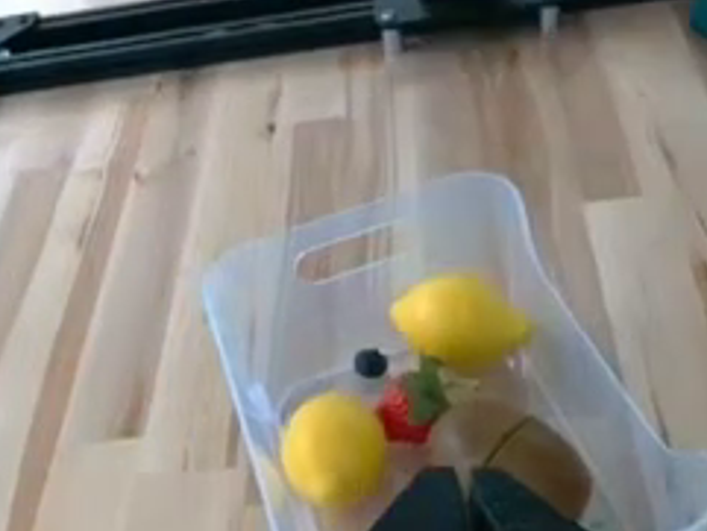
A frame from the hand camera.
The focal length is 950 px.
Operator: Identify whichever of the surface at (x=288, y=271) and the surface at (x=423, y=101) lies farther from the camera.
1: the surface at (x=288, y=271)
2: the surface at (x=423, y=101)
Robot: 2
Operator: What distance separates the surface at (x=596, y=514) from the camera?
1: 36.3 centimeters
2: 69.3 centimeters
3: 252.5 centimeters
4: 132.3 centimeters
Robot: 1
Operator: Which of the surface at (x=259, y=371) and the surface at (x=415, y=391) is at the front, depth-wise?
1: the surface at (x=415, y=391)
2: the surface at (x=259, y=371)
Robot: 1
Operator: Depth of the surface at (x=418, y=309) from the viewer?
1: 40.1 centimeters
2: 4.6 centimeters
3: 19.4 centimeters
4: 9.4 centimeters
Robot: 1
